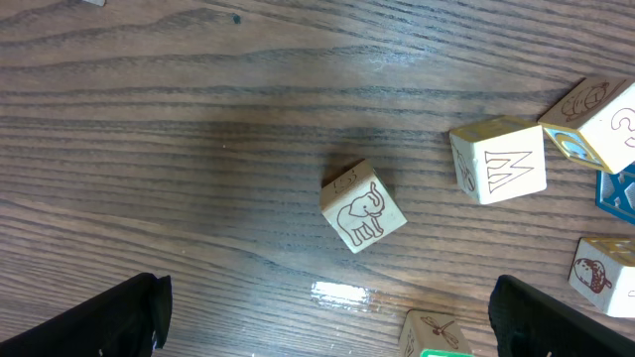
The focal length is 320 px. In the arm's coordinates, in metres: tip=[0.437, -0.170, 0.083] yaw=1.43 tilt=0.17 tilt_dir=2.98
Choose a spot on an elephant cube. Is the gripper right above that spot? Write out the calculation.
Elephant cube: pixel (362, 206)
Spot straight below the gripper: (316, 206)
Error right in the image ~ 0.022 m
Error up in the image ~ 0.005 m
Image right, in the arm's axes = (cos(yaw), sin(yaw)) = (cos(1.43), sin(1.43)) = (0.140, 0.990)
Image up, in the arm's axes = (-sin(yaw), cos(yaw)) = (-0.990, 0.140)
Move = error right * image right + error up * image up = 0.022 * (0.140, 0.990) + 0.005 * (-0.990, 0.140) = (-0.002, 0.022) m
New position = tip + move = (0.437, -0.170) + (-0.002, 0.022) = (0.435, -0.148) m
Distance to move = sqrt((-0.002)**2 + 0.022**2) = 0.022 m
Lined up (within 0.02 m)? 0.022 >= 0.02, so no
